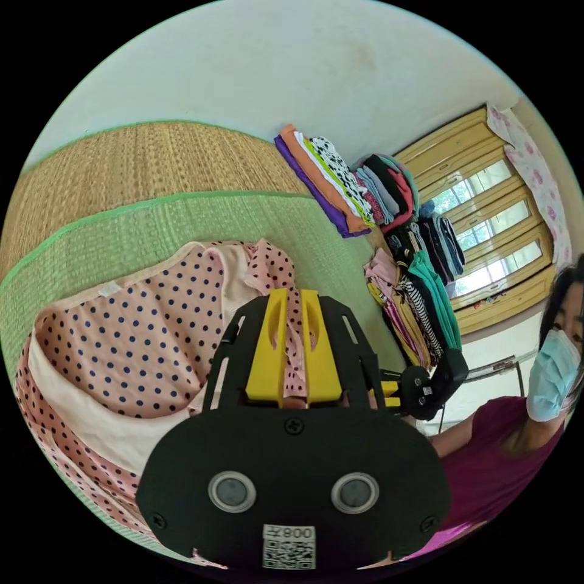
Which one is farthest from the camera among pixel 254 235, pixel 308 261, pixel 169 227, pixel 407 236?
pixel 407 236

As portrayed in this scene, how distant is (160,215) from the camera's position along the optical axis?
0.221 m

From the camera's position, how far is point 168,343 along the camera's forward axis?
0.613 feet

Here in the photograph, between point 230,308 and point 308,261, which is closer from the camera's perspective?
point 230,308

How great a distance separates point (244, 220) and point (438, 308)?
69.7 cm

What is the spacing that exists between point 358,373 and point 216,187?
0.433 metres

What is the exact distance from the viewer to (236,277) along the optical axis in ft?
0.921

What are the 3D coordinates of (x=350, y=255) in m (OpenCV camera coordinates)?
(0.222, -0.162, 0.639)

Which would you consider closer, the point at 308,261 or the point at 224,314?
the point at 224,314

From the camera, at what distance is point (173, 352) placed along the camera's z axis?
0.617ft

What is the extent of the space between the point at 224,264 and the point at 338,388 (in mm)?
258

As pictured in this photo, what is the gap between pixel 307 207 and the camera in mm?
552

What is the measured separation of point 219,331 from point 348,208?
581 mm

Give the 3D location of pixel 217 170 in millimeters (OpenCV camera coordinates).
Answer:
(-191, -316, 334)

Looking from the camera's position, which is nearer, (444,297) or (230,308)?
(230,308)

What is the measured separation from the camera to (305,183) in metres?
0.604

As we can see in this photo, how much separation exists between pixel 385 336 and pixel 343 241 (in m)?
0.412

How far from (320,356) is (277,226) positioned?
0.395 metres

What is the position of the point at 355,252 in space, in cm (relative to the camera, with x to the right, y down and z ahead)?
(26.0, -18.8, 68.4)

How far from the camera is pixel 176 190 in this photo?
0.250 metres

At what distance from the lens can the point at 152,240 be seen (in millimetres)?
206

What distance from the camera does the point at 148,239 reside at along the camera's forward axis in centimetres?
20.1

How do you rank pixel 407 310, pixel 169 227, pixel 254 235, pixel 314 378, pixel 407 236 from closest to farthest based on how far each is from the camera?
pixel 314 378 < pixel 169 227 < pixel 254 235 < pixel 407 310 < pixel 407 236
